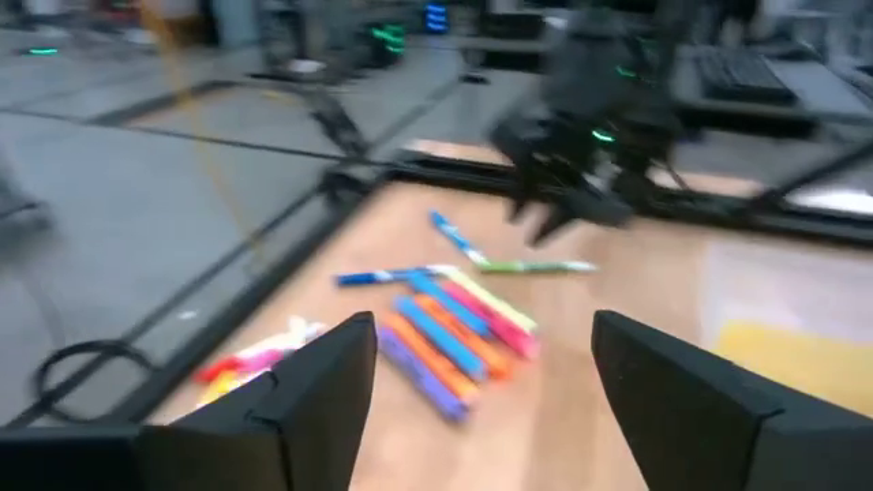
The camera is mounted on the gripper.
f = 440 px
How far does the hand need to go straight ahead to be even with the blue marker at (471, 366)? Approx. 23.0 cm.
For alignment with the yellow marker at (523, 321), would you move the gripper left or right? Right.
How big a vertical shift, in the tool frame, aims the gripper at the blue marker at (471, 366)? Down by 17.1 cm.
In a straight line, how far is the green marker at (577, 266) from the fingertips? Approx. 44.8 cm.
